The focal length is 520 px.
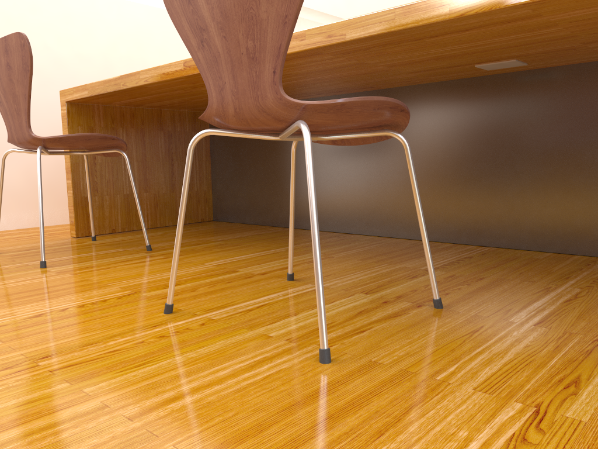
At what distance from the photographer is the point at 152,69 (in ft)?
5.45

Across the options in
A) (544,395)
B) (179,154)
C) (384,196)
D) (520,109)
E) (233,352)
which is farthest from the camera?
(179,154)

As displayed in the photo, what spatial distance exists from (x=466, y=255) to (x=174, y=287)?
0.95 metres

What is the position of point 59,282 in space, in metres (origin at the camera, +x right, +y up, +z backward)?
(-0.62, -0.15, -1.34)

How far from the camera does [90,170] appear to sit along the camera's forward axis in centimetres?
219

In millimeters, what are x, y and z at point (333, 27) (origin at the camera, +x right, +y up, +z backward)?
(77, 444, -1169)

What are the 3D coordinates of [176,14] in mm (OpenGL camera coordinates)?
(-224, 385, -950)

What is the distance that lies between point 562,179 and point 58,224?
91.8 inches

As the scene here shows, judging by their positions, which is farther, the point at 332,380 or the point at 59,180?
the point at 59,180

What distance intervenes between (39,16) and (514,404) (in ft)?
9.04

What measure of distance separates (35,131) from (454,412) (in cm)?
255

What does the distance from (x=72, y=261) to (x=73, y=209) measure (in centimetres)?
58

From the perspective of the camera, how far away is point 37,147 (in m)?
1.67

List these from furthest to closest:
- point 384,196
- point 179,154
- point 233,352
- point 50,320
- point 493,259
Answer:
point 179,154, point 384,196, point 493,259, point 50,320, point 233,352

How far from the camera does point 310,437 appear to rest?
561mm

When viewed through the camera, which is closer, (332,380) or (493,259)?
(332,380)

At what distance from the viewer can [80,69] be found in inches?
107

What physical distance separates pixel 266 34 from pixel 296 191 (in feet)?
4.84

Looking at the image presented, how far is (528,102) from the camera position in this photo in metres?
1.59

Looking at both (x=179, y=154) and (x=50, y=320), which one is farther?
(x=179, y=154)

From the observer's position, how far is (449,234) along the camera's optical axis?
71.4 inches

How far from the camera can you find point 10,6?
8.03ft

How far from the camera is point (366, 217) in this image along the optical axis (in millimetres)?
2045
